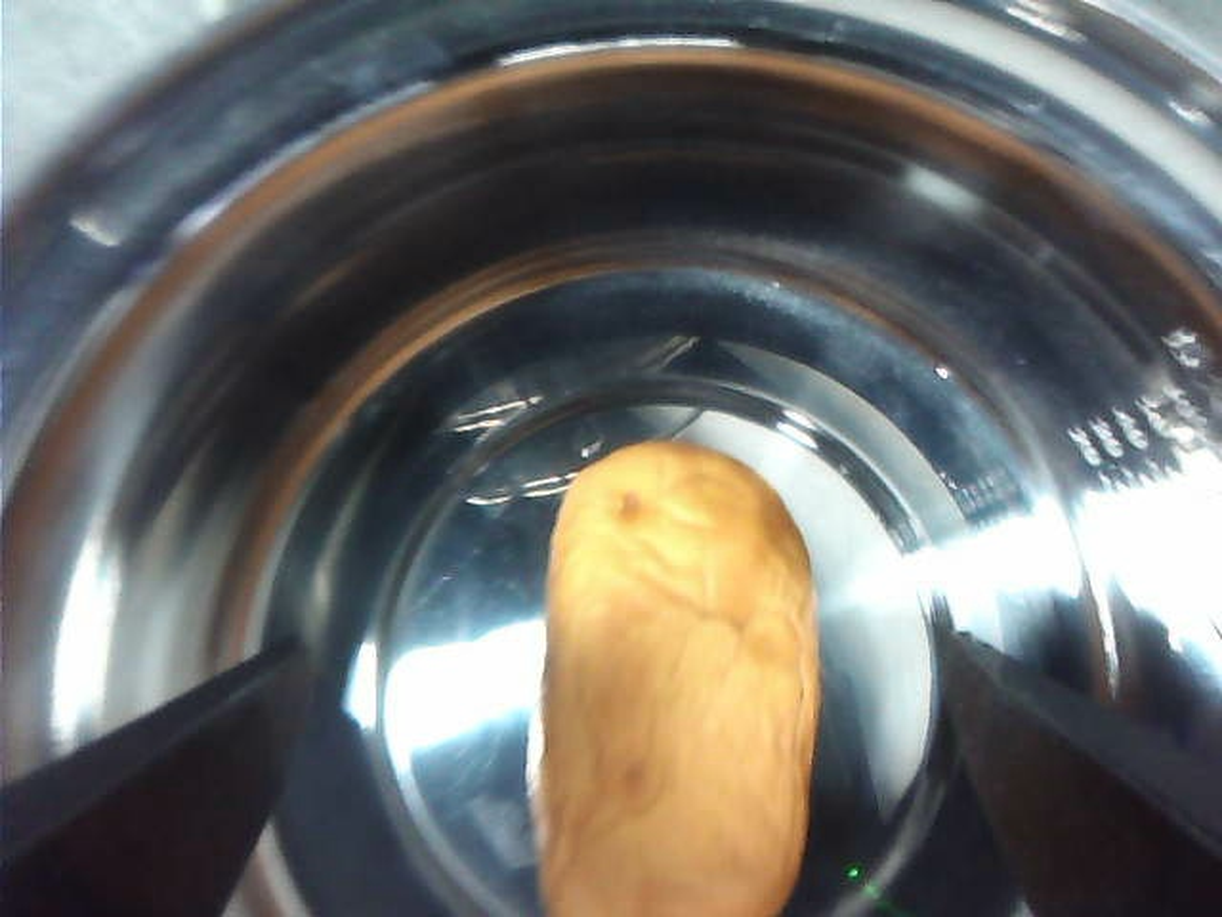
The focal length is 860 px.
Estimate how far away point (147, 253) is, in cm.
13.0
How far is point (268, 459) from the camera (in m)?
0.166
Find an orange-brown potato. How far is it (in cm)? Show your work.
Position in the image: (676, 686)
Opposite edges: (541, 679), (820, 679)
Span in the image = 820 - 541 = 279 px
Physical span: about 4.7 cm
Depth = focal length * physical span / span in the image = 860 * 4.7 / 279 = 14.5 cm
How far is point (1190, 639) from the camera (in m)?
0.148
